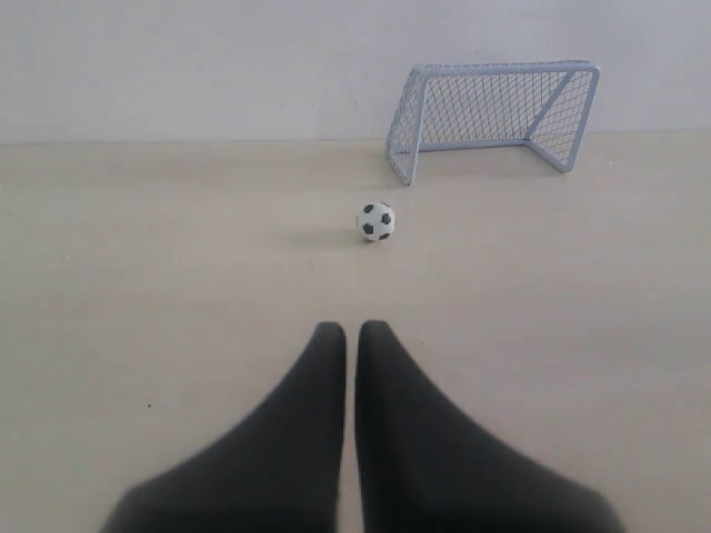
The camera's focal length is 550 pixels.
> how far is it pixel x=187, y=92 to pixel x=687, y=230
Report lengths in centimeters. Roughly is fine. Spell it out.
fifty-six centimetres
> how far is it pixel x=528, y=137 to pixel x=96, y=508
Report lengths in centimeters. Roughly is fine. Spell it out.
sixty-two centimetres
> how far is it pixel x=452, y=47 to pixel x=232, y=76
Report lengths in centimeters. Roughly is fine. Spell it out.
twenty-seven centimetres
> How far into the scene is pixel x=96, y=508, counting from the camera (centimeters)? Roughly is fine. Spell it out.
twenty-nine centimetres
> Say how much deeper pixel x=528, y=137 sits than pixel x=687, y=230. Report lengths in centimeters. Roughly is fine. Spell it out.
eighteen centimetres
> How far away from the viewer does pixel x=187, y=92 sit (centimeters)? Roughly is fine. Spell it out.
sixty-six centimetres
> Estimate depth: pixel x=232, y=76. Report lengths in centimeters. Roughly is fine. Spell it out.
sixty-five centimetres
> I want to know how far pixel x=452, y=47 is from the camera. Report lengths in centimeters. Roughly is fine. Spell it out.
sixty-seven centimetres
